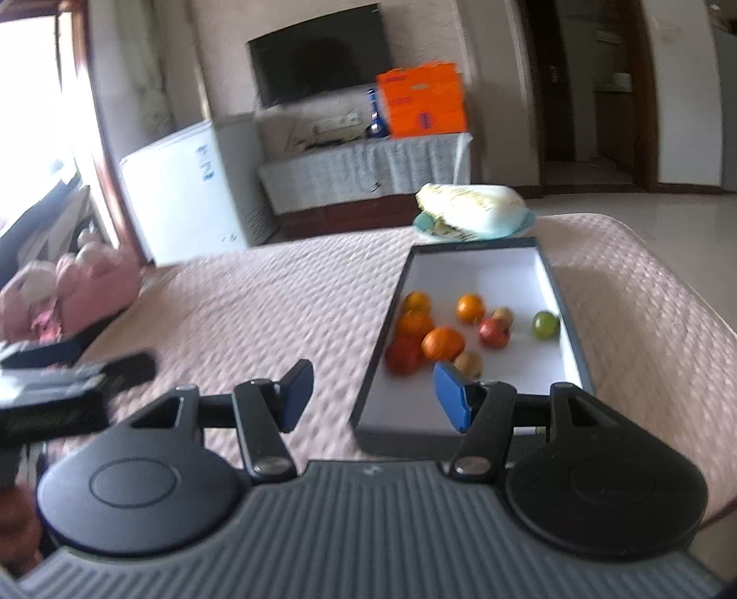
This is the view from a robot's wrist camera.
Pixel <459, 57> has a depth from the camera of 1.76 m.
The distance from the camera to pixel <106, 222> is 1.92 m.
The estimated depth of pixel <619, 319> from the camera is 0.30 m.
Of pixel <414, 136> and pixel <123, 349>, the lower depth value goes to pixel <123, 349>.
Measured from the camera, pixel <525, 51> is 1.61 m away.
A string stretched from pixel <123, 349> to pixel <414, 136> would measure 1.68 m.
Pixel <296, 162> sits 1.86 m from the camera.
